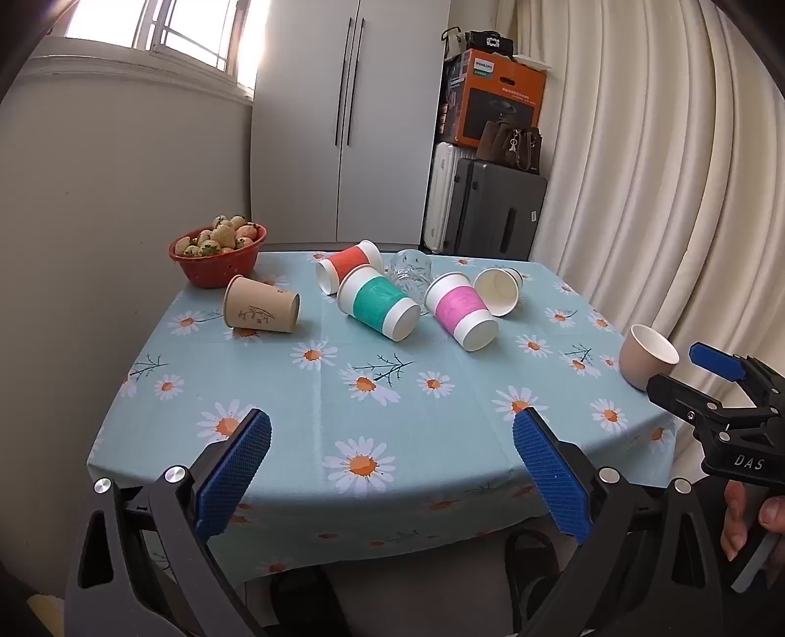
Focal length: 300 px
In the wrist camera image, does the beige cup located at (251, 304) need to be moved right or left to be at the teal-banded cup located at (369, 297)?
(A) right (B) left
(A)
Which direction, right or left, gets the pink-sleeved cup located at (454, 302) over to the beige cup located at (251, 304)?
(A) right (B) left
(B)
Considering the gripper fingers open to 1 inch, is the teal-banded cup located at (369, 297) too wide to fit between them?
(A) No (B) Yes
(B)
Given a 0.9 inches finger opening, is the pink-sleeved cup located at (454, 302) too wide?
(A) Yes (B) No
(A)
